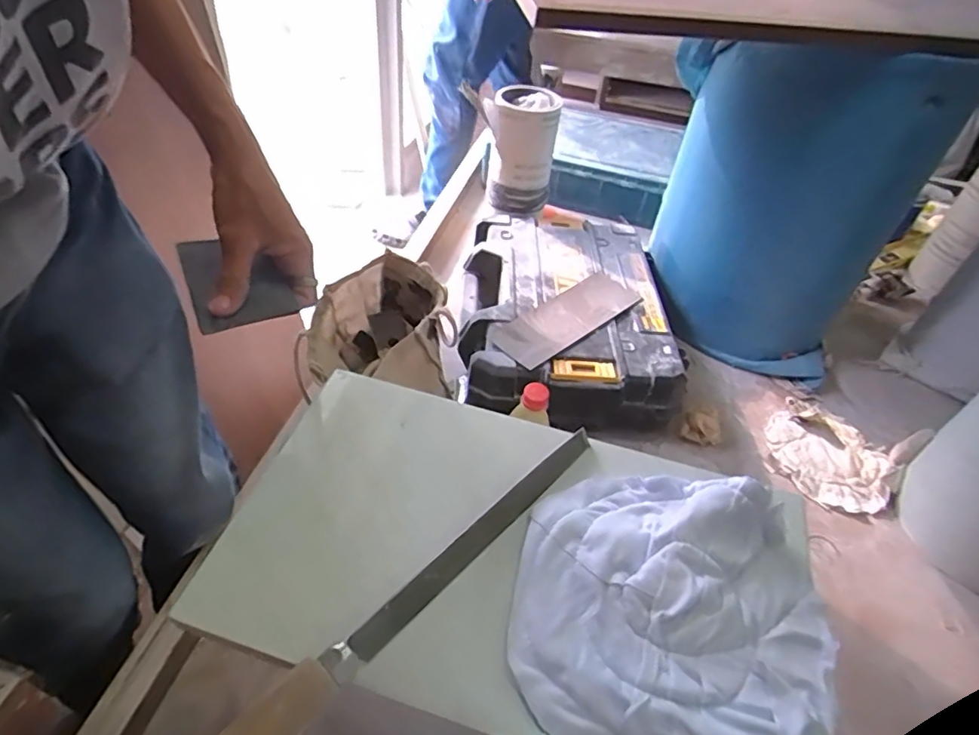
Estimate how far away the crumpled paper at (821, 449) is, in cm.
87.1
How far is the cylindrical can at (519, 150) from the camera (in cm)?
103.1
